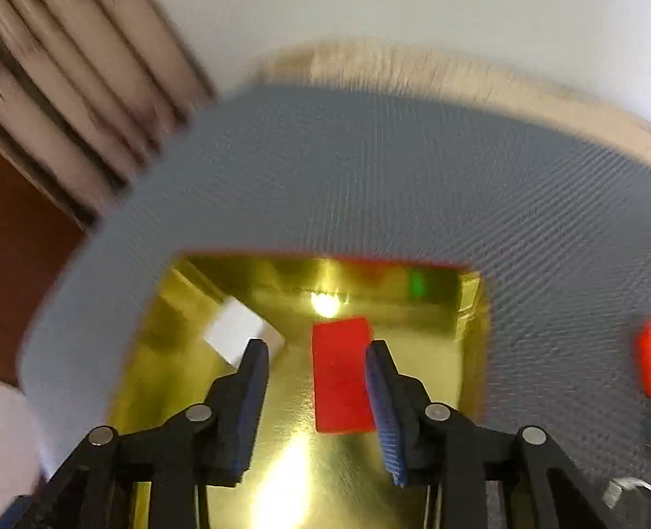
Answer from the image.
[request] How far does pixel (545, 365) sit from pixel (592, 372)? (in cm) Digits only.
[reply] 2.5
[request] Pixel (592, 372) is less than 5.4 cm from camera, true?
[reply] No
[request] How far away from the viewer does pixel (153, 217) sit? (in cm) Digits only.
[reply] 22.0
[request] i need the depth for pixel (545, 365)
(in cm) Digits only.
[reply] 11.4
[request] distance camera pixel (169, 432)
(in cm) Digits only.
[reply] 6.8
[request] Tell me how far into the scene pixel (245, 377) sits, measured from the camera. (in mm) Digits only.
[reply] 94
